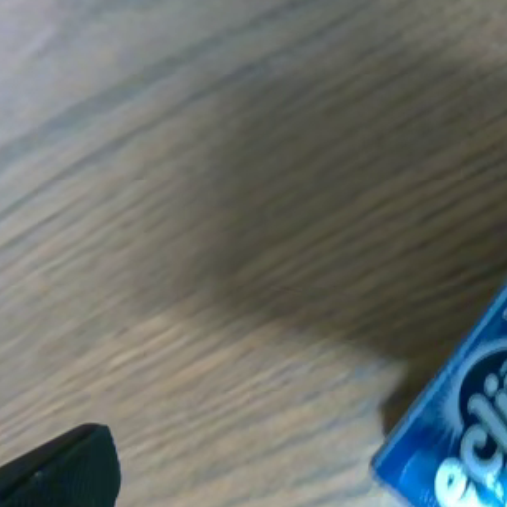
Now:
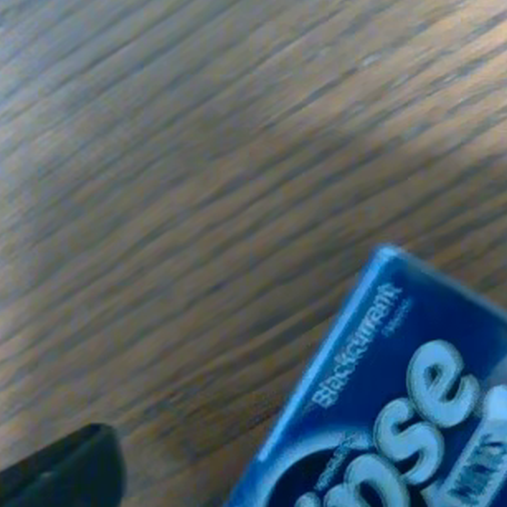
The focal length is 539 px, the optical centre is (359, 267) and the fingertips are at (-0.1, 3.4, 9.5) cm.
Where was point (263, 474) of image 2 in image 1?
[464, 360]
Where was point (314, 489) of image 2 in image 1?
[497, 372]
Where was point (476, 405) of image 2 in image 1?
out of view
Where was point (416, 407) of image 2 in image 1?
out of view
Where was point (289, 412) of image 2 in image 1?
[484, 322]
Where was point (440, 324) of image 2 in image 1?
out of view
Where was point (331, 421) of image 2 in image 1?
out of view
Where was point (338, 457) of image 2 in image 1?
out of view
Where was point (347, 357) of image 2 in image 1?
out of view
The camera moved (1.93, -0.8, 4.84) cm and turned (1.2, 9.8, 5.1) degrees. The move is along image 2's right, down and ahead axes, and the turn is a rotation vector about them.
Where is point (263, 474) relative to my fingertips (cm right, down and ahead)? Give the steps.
In image 1: (464, 360)
Lens distortion: small
Corrected for the turn = (464, 360) rotated by (-1.2, -9.8, -5.1) degrees = (379, 364)
Shift in x = 379 - 263 = 116 px
Pixels from centre = 379 - 359 = 20 px
Depth = (focal length * move right - pixels from centre * move ahead) / shift = (539 * 1.93 - 20 * 4.84) / 116 = (1040.27 - 96.8) / 116 = 943.47 / 116 = 8.1 cm
Right of the camera = (x - centre x) * depth / focal length = (263 - 359) * 8.1 / 539 = -1.4 cm
Down from the camera = (y - centre y) * depth / focal length = (474 - 267) * 8.1 / 539 = 3.1 cm
Offset = (right, down, depth) - fingertips = (-1.4, 3.1, 8.1) - (-0.1, 3.4, 9.5) = (-1.3, -0.3, -1.4) cm
If I closed now, would that point be between the fingertips? yes
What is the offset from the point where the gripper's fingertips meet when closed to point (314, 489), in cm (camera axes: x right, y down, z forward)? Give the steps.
In image 1: (497, 372)
Lens distortion: small
Corrected for the turn = (497, 372) rotated by (-1.2, -9.8, -5.1) degrees = (411, 372)
Shift in y = 372 - 489 = -117 px
Pixels from centre = 372 - 267 = 105 px
Depth = (focal length * move down - pixels from centre * move ahead) / shift = (539 * (-0.8) - 105 * 4.84) / (-117) = (-431.2 - 508.2) / (-117) = -939.4 / (-117) = 8.0 cm
Right of the camera = (x - centre x) * depth / focal length = (314 - 359) * 8.0 / 539 = -0.7 cm
Down from the camera = (y - centre y) * depth / focal length = (489 - 267) * 8.0 / 539 = 3.3 cm
Offset = (right, down, depth) - fingertips = (-0.7, 3.3, 8.0) - (-0.1, 3.4, 9.5) = (-0.6, -0.1, -1.5) cm
If I closed now, would that point be between the fingertips? yes
